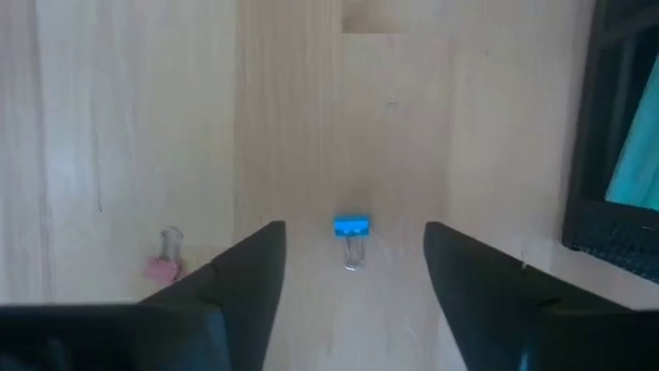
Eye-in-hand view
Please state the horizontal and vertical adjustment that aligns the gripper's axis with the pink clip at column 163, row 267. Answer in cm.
8.5 centimetres left, 2.9 centimetres down
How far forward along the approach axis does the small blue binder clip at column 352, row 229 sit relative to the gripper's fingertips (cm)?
roughly 2.5 centimetres
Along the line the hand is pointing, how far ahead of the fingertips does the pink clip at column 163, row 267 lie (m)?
roughly 0.027 metres
